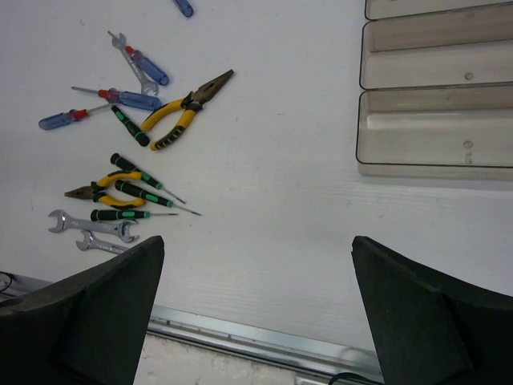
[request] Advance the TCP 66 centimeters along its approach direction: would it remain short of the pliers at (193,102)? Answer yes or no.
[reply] No.
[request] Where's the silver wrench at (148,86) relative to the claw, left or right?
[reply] Left.
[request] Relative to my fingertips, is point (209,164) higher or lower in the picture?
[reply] Higher.
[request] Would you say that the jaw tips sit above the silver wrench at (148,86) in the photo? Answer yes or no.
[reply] No.
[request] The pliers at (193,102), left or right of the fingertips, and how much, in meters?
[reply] Left 0.090 meters.
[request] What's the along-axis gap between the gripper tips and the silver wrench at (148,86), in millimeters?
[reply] 371 millimeters.
